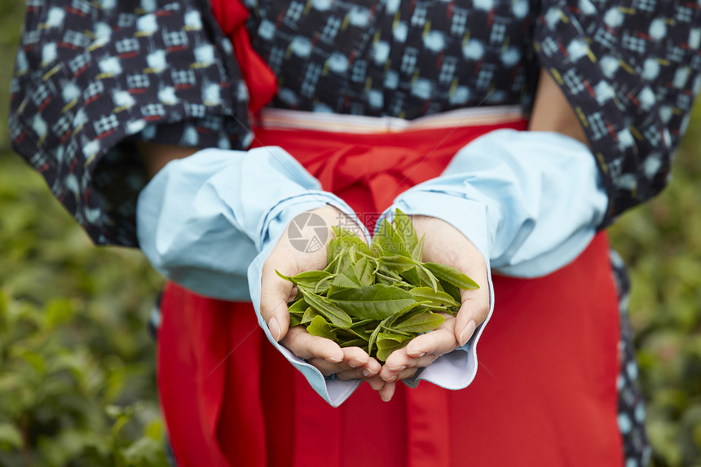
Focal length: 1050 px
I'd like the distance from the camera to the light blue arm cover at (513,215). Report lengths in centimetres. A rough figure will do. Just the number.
75
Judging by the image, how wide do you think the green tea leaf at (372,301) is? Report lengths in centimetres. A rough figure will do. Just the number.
2
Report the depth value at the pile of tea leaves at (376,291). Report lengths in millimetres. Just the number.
672
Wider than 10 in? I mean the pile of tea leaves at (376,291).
no
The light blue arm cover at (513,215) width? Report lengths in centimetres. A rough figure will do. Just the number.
12
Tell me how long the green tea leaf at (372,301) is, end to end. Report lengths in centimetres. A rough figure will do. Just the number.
7
